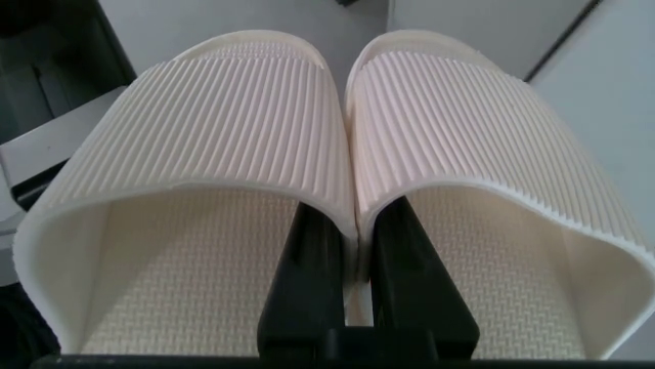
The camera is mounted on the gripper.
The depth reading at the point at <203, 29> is 36 in.
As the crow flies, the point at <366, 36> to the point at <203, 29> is 18 in.
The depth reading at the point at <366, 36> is 33 in.
